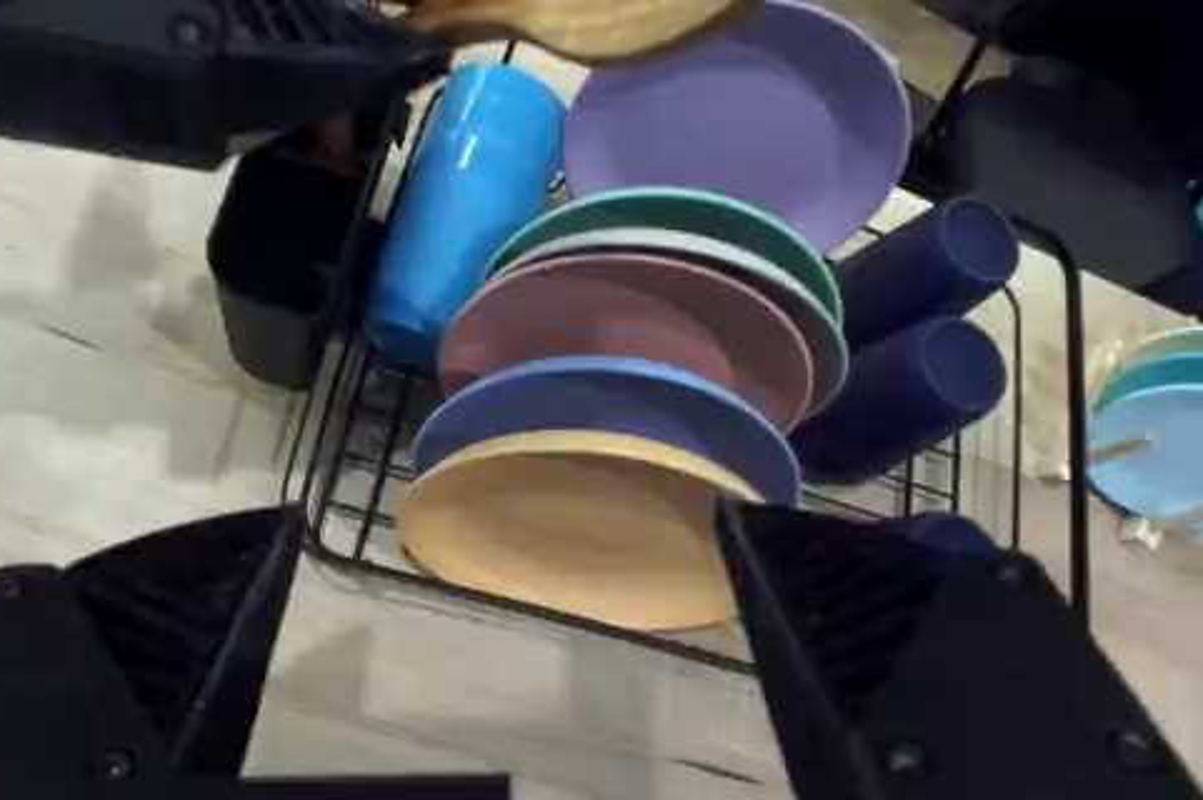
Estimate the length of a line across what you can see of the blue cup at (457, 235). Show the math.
Actual size ≈ 16.1 cm
Opposite edges: (407, 364), (522, 71)
Apparent size = √((522 − 407)² + (364 − 71)²) = 315 px
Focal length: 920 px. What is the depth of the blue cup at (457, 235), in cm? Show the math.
Depth = focal length × actual size / apparent size = 920 × 16.1 / 315 = 47.0 cm
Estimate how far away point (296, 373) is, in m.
0.435
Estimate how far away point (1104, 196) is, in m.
1.325
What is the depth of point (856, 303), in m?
0.526
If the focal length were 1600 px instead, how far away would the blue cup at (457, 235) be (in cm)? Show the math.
Depth = focal length × actual size / apparent size = 1600 × 16.1 / 315 = 81.8 cm
